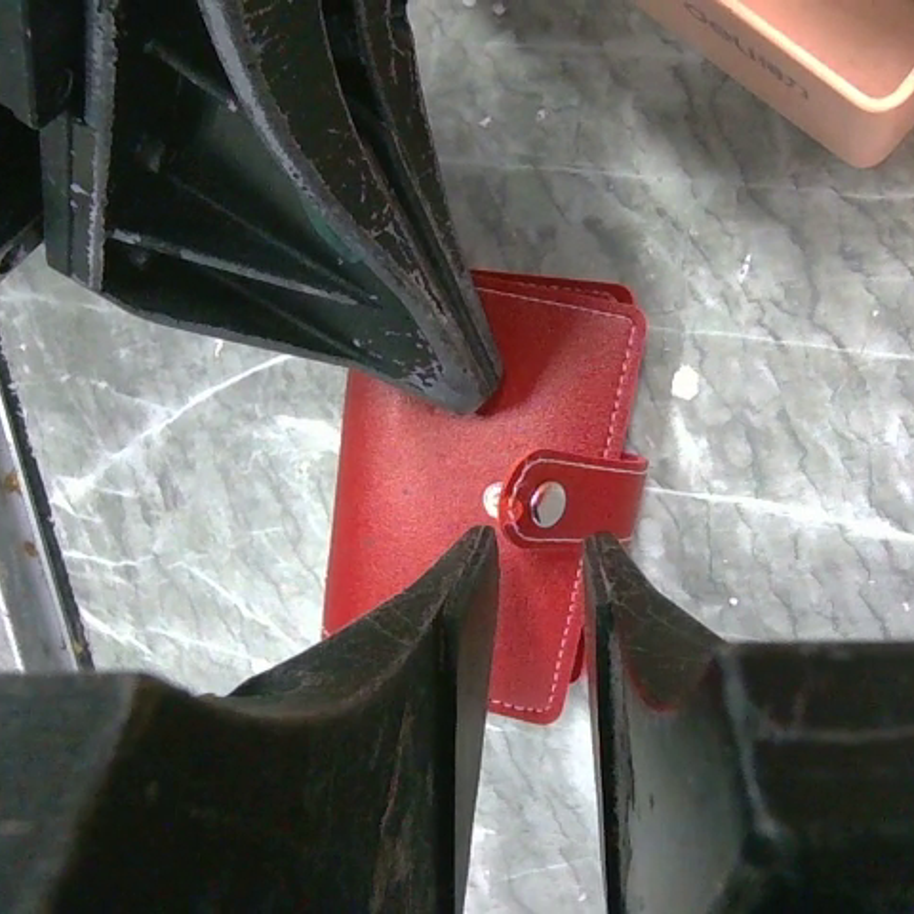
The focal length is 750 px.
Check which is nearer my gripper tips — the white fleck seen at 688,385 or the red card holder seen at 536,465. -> The red card holder.
